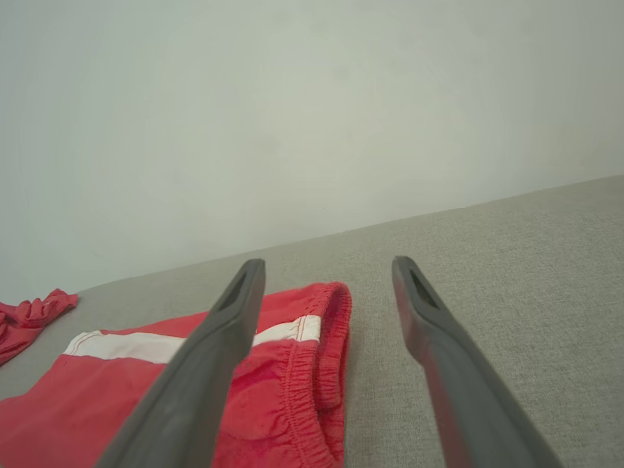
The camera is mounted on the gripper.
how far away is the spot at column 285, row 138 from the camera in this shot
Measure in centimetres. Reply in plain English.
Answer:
Approximately 59.1 centimetres.
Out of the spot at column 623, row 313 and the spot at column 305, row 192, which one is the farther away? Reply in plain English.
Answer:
The spot at column 305, row 192, by depth.
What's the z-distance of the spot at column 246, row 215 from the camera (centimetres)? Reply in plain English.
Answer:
Somewhere near 64.9 centimetres.
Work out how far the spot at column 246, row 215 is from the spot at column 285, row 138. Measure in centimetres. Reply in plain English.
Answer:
Roughly 16.7 centimetres in a straight line.
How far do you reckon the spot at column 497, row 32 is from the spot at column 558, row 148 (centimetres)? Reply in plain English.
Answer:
About 21.8 centimetres apart.
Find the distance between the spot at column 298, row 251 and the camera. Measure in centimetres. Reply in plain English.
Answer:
Depth: 48.9 centimetres.
